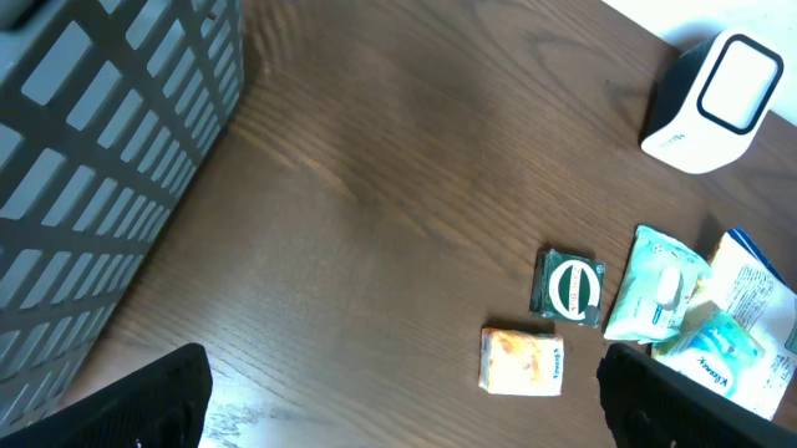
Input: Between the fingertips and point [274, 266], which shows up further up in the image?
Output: point [274, 266]
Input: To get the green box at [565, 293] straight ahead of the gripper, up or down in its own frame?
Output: down
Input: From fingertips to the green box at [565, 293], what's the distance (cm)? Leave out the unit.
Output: 32.5
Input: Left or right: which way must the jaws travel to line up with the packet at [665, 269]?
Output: right
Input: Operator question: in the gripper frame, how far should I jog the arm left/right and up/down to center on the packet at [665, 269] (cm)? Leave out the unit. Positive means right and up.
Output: [26.1, -14.1]
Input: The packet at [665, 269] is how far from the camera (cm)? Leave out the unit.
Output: 39.6
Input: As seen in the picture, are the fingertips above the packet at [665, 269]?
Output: no
